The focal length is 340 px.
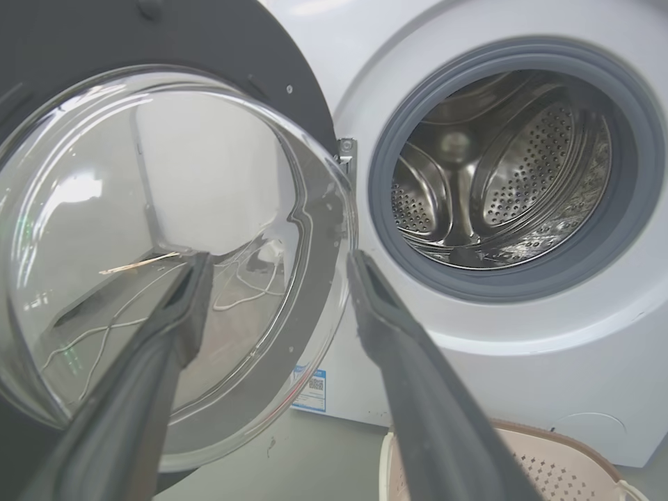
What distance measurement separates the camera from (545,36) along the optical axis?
386mm

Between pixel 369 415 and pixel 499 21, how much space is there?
639mm

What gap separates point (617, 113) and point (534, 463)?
49.5 cm

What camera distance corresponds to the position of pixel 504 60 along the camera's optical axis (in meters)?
0.403

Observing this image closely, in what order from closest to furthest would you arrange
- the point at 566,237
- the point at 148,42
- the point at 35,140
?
the point at 35,140, the point at 148,42, the point at 566,237

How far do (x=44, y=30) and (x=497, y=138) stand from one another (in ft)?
2.668

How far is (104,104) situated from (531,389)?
664 mm

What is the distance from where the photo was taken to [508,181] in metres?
0.811

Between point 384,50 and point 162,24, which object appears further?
point 384,50

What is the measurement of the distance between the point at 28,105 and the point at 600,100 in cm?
54.5

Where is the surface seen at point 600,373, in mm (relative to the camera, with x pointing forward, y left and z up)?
(543, -387, -179)

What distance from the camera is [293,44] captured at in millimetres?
308

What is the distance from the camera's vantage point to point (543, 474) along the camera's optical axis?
546mm

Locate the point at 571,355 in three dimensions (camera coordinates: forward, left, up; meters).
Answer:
(0.536, -0.340, -0.151)

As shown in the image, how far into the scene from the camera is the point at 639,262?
0.482 meters

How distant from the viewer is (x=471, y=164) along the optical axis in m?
0.823

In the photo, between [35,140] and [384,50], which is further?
[384,50]

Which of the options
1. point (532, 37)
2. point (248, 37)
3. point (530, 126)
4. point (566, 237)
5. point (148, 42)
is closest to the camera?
point (148, 42)

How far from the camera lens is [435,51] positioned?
1.343ft

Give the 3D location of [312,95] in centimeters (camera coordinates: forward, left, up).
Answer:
(34.7, 2.3, 15.9)

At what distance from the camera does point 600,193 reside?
1.570 feet

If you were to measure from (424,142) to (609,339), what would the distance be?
0.505 metres

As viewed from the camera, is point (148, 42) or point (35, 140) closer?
point (35, 140)
